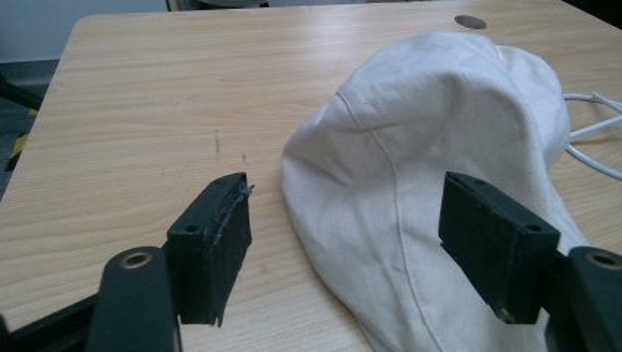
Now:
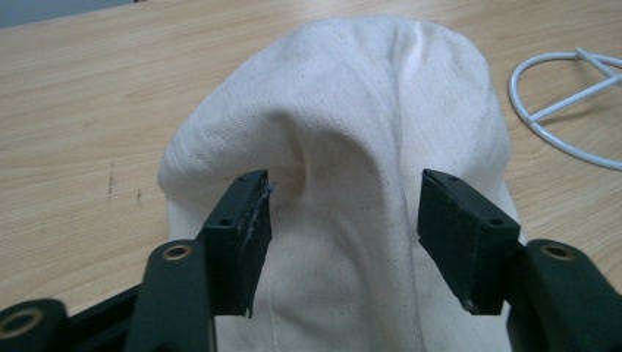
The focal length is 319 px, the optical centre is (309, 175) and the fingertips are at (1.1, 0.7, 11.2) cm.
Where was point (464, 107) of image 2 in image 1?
[543, 103]
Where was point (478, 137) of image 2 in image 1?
[556, 123]
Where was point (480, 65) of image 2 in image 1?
[552, 76]
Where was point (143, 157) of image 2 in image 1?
[242, 128]
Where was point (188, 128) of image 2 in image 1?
[360, 85]
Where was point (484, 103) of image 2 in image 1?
[558, 101]
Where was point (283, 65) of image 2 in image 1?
[431, 51]
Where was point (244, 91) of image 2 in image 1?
[407, 63]
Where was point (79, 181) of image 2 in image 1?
[189, 140]
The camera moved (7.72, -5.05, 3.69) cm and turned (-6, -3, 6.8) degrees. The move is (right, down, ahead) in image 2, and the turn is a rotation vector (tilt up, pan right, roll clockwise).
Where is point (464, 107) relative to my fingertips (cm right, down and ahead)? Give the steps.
In image 1: (543, 103)
Lens distortion: small
Corrected for the turn = (543, 103) rotated by (6, 3, -6.8) degrees = (566, 32)
Shift in x = 566 - 464 = 102 px
Pixels from centre = 566 - 309 = 257 px
Depth = (focal length * move right - pixels from centre * move ahead) / shift = (319 * 7.72 - 257 * 3.69) / 102 = (2462.68 - 948.33) / 102 = 1514.35 / 102 = 14.8 cm
Right of the camera = (x - centre x) * depth / focal length = (464 - 309) * 14.8 / 319 = 7.2 cm
Down from the camera = (y - centre y) * depth / focal length = (107 - 175) * 14.8 / 319 = -3.2 cm
Offset = (right, down, depth) - fingertips = (7.2, -3.2, 14.8) - (1.1, 0.7, 11.2) = (6.1, -3.9, 3.6) cm
Is that point where the fingertips would close? no
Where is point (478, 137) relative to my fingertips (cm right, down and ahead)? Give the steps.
In image 1: (556, 123)
Lens distortion: small
Corrected for the turn = (556, 123) rotated by (6, 3, -6.8) degrees = (581, 53)
Shift in x = 581 - 478 = 103 px
Pixels from centre = 581 - 309 = 272 px
Depth = (focal length * move right - pixels from centre * move ahead) / shift = (319 * 7.72 - 272 * 3.69) / 103 = (2462.68 - 1003.68) / 103 = 1459 / 103 = 14.2 cm
Right of the camera = (x - centre x) * depth / focal length = (478 - 309) * 14.2 / 319 = 7.5 cm
Down from the camera = (y - centre y) * depth / focal length = (137 - 175) * 14.2 / 319 = -1.7 cm
Offset = (right, down, depth) - fingertips = (7.5, -1.7, 14.2) - (1.1, 0.7, 11.2) = (6.4, -2.4, 3.0) cm
Is that point where the fingertips would close? no
